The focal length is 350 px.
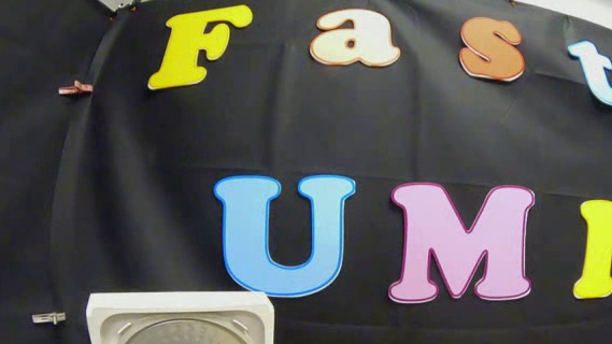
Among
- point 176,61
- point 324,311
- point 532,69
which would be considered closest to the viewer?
point 324,311

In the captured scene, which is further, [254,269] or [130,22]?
[130,22]

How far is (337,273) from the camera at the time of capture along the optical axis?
2.412ft

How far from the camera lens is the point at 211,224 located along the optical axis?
79.8 centimetres

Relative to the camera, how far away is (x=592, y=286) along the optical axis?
2.025 feet

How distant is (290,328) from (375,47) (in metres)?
0.840

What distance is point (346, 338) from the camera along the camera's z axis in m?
0.690

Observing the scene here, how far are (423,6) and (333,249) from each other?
2.736ft

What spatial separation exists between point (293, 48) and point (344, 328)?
822mm

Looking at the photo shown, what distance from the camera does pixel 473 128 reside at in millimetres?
771

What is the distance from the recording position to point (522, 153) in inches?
28.85

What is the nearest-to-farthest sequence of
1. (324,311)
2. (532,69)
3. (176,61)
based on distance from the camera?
1. (324,311)
2. (532,69)
3. (176,61)

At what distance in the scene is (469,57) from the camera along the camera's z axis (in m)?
0.815

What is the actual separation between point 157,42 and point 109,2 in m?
0.430

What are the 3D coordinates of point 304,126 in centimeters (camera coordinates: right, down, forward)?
(-0.4, -12.8, 83.6)

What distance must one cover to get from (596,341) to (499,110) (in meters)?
0.776

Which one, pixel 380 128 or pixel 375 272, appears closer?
pixel 375 272

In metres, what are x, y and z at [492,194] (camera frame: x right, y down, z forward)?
(0.433, 0.046, 0.719)

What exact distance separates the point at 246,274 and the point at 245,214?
0.160 m

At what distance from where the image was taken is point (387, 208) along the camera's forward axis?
29.95 inches

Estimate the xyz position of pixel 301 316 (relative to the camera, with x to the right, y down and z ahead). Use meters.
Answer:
(-0.015, 0.368, 0.712)

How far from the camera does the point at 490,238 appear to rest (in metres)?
0.696
